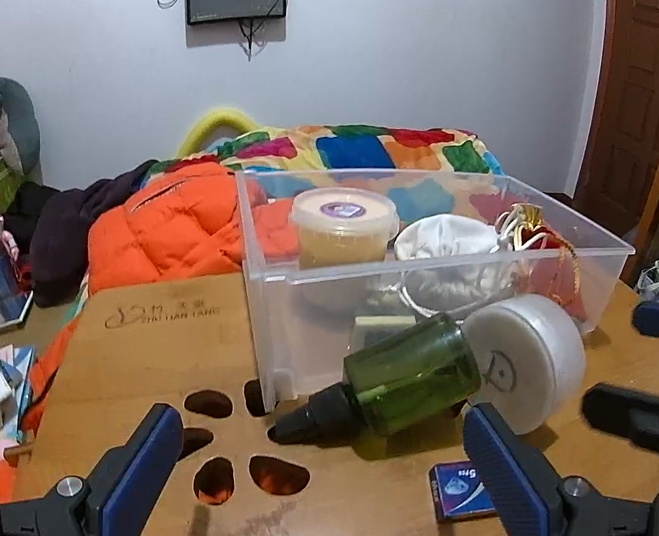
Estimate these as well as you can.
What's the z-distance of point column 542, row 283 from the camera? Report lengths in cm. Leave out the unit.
19.0

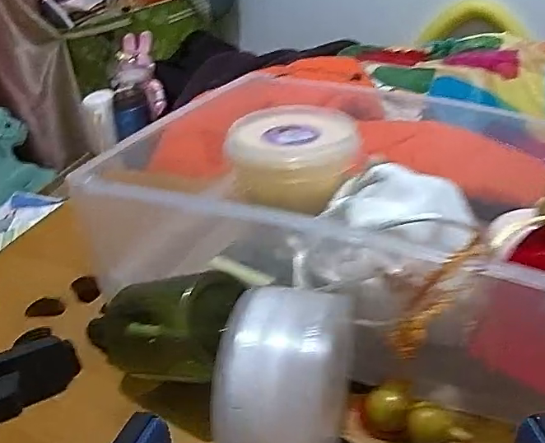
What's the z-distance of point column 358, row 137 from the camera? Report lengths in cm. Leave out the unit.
24.7

